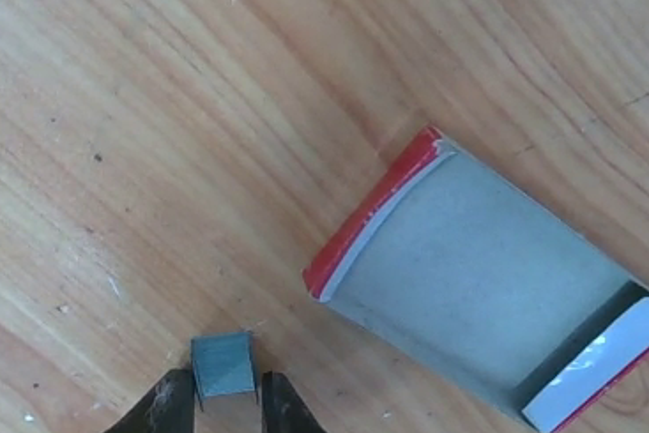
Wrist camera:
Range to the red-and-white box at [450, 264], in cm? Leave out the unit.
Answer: 13.7
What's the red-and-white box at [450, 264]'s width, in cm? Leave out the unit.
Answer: 4.0
